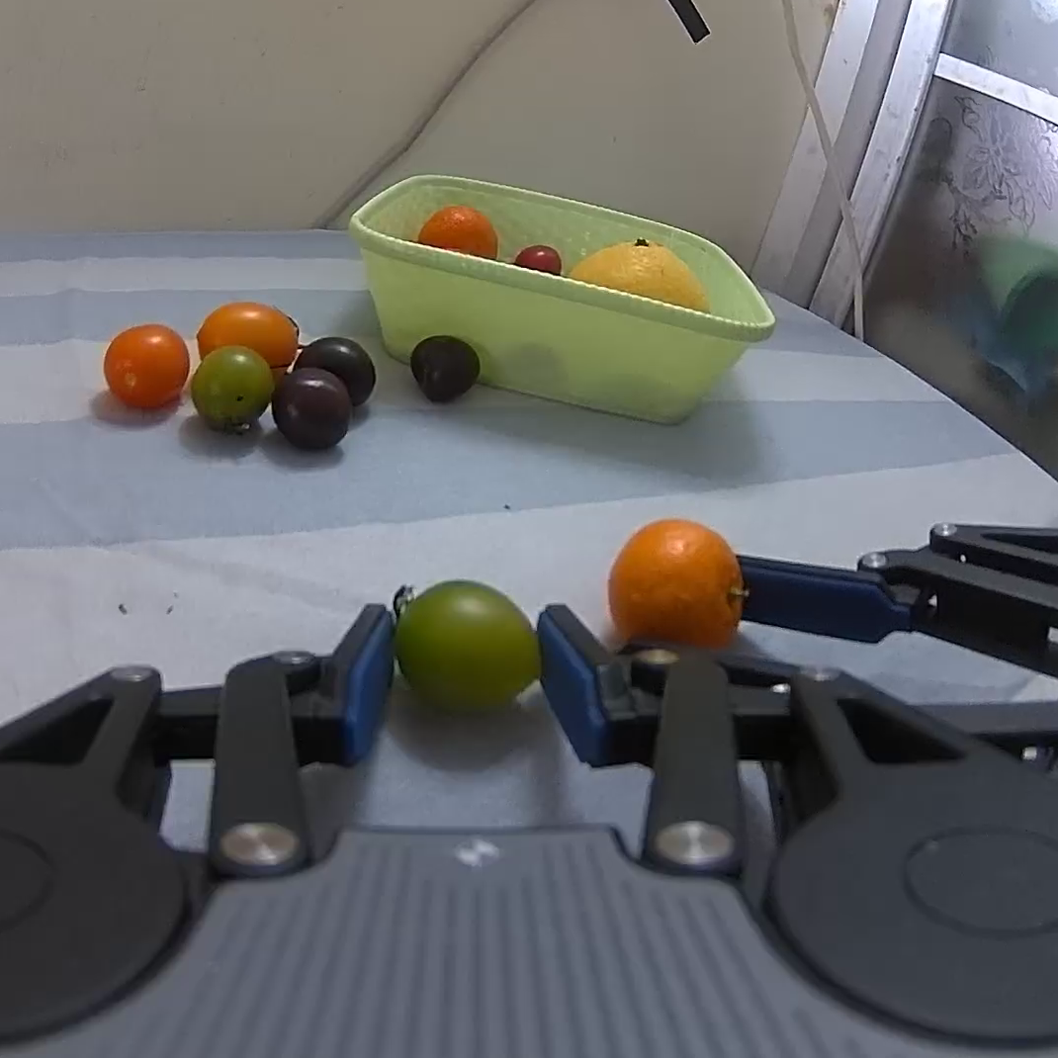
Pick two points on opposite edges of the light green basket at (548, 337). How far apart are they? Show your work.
Real span: about 14.9 cm
Opposite edges: (362, 254), (751, 342)
Apparent span = sqrt((751 - 362)^2 + (342 - 254)^2) = 399 px
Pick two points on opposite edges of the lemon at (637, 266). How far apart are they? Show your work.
Real span: about 4.7 cm
Opposite edges: (590, 254), (700, 283)
Apparent span = sqrt((700 - 590)^2 + (283 - 254)^2) = 114 px
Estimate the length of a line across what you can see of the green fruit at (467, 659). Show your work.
Real span: about 2.7 cm
Opposite edges: (467, 581), (467, 710)
Apparent span = 710 - 581 = 129 px
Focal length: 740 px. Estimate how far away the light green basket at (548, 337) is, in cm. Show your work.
Distance = focal length * real span / apparent span = 740 * 14.9 / 399 = 27.6 cm
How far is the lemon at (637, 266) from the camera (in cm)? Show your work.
Distance = focal length * real span / apparent span = 740 * 4.7 / 114 = 30.5 cm
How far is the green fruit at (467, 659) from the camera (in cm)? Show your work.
Distance = focal length * real span / apparent span = 740 * 2.7 / 129 = 15.5 cm
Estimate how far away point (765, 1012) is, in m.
0.040
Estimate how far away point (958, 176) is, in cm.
51.2
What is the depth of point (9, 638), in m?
0.142
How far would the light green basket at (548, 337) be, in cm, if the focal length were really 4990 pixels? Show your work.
Distance = focal length * real span / apparent span = 4990 * 14.9 / 399 = 186.3 cm
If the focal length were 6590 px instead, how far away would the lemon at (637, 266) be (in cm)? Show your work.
Distance = focal length * real span / apparent span = 6590 * 4.7 / 114 = 271.7 cm
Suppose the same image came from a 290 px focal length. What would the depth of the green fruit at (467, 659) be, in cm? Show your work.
Distance = focal length * real span / apparent span = 290 * 2.7 / 129 = 6.1 cm
